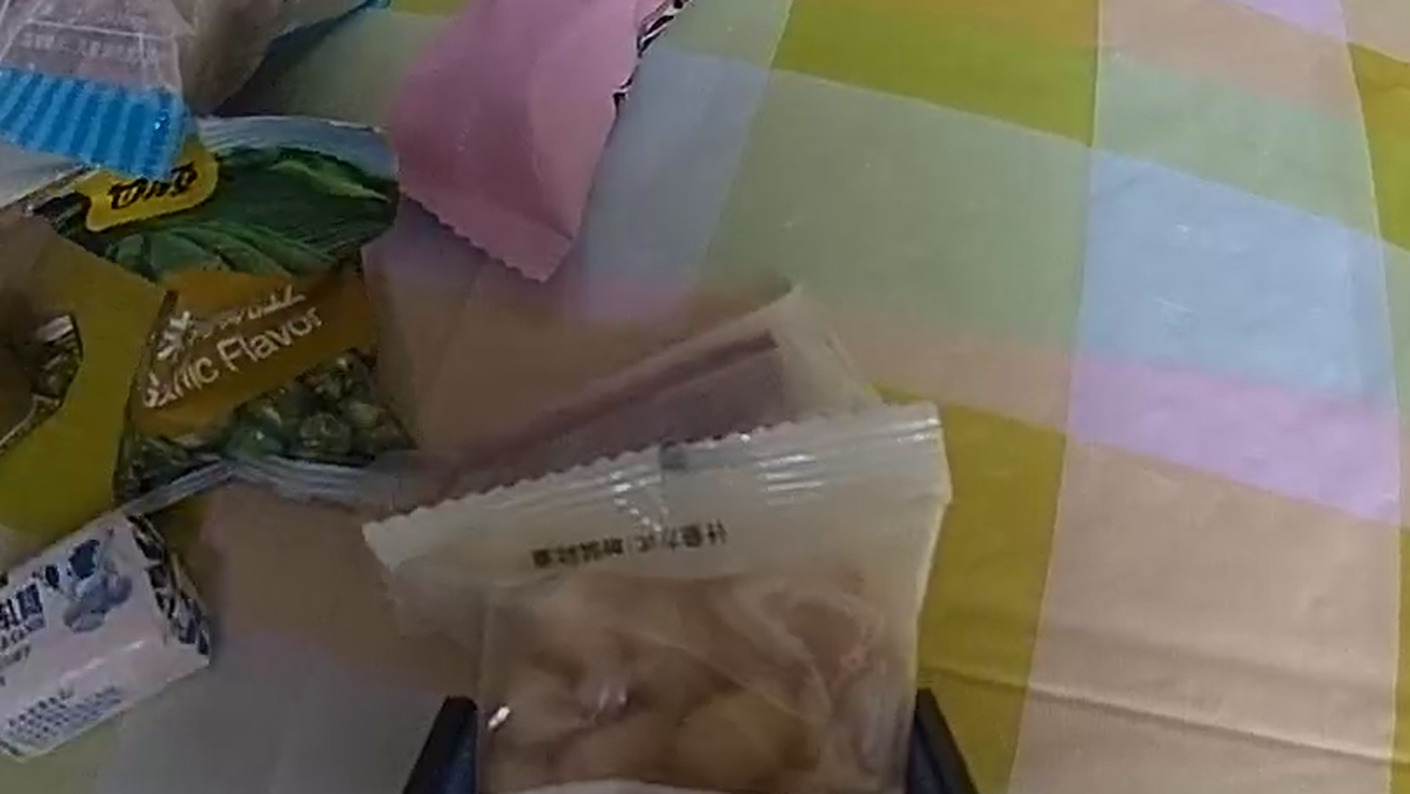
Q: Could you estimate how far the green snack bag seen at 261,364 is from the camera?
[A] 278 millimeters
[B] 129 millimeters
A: [B]
